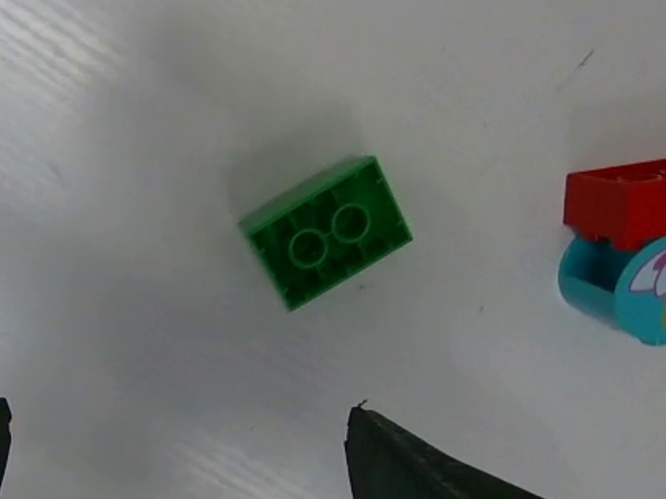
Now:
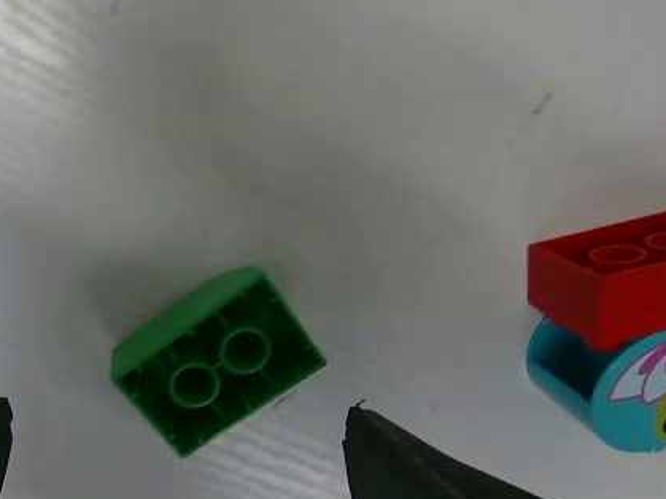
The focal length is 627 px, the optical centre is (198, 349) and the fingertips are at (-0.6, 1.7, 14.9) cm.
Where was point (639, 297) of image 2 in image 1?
[657, 203]
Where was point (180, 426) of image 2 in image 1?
[292, 282]
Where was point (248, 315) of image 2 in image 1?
[356, 193]
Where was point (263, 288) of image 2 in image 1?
[372, 170]
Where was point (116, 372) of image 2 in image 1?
[251, 229]
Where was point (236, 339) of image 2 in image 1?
[345, 212]
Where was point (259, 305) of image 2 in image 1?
[367, 185]
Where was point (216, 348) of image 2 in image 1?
[329, 218]
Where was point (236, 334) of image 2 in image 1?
[345, 208]
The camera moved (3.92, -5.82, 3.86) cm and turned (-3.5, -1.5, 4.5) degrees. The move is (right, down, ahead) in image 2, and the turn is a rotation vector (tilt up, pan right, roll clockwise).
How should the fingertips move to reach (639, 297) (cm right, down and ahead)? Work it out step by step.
In image 1: (657, 203)
Lens distortion: small
Without the rotation = (657, 203) rotated by (3.5, 1.5, -4.5) degrees = (676, 121)
Shift in y = 121 - 297 = -176 px
Pixels from centre = 121 - 349 = -228 px
Depth = (focal length * move down - pixels from centre * move ahead) / shift = (627 * (-5.82) - (-228) * 3.86) / (-176) = (-3649.14 - (-880.08)) / (-176) = -2769.06 / (-176) = 15.7 cm
Right of the camera ≈ 11.2 cm
Down from the camera ≈ -1.3 cm
Offset = (right, down, depth) - fingertips = (11.2, -1.3, 15.7) - (-0.6, 1.7, 14.9) = (11.8, -3.0, 0.8) cm
Between the fingers? no
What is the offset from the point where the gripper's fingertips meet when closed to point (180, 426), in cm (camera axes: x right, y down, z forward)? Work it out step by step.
In image 1: (292, 282)
Lens distortion: small
Without the rotation = (292, 282) rotated by (3.5, 1.5, -4.5) degrees = (303, 235)
Shift in y = 235 - 426 = -191 px
Pixels from centre = 235 - 349 = -114 px
Depth = (focal length * move down - pixels from centre * move ahead) / shift = (627 * (-5.82) - (-114) * 3.86) / (-191) = (-3649.14 - (-440.04)) / (-191) = -3209.1 / (-191) = 16.8 cm
Right of the camera = (x - centre x) * depth / focal length = (180 - 198) * 16.8 / 627 = -0.5 cm
Down from the camera = (y - centre y) * depth / focal length = (426 - 349) * 16.8 / 627 = 2.1 cm
Offset = (right, down, depth) - fingertips = (-0.5, 2.1, 16.8) - (-0.6, 1.7, 14.9) = (0.1, 0.4, 1.9) cm
Between the fingers? maybe
